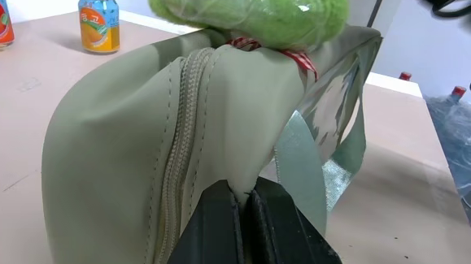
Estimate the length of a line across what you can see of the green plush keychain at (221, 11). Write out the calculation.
Real size ≈ 6.9 cm
Opposite edges: (152, 9), (347, 17)
Size in pixels = √((347 − 152)² + (17 − 9)²) = 195 px
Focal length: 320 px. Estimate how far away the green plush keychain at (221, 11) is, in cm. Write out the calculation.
Distance = focal length × real size / size in pixels = 320 × 6.9 / 195 = 11.3 cm
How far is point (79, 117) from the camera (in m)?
0.104
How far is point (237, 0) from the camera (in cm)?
10.5
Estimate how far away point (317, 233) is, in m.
0.069
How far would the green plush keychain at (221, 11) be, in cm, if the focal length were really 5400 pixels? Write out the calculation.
Distance = focal length × real size / size in pixels = 5400 × 6.9 / 195 = 191.1 cm
